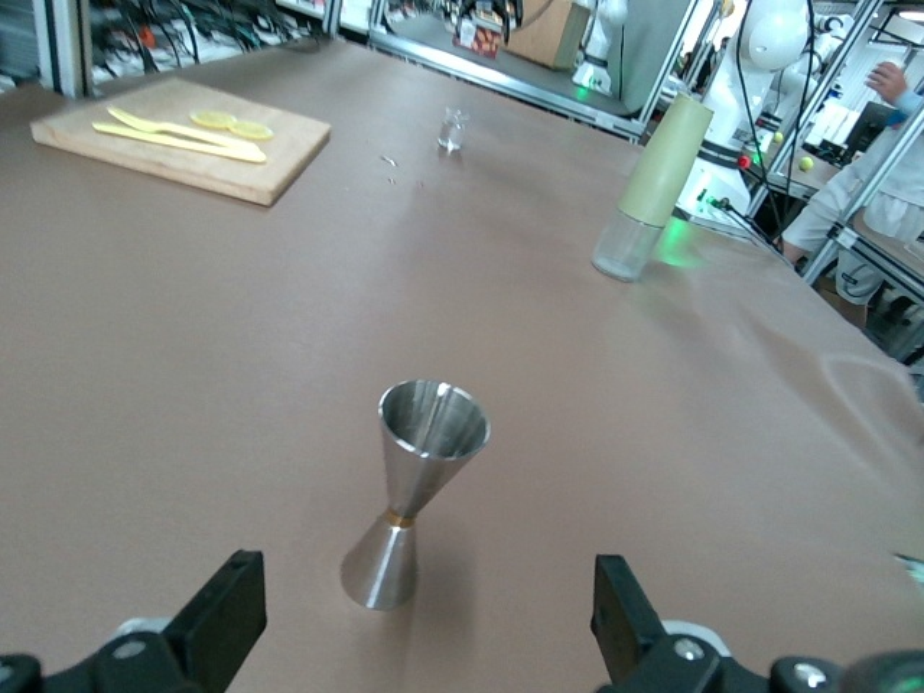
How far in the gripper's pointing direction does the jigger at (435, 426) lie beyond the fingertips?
9.4 centimetres.
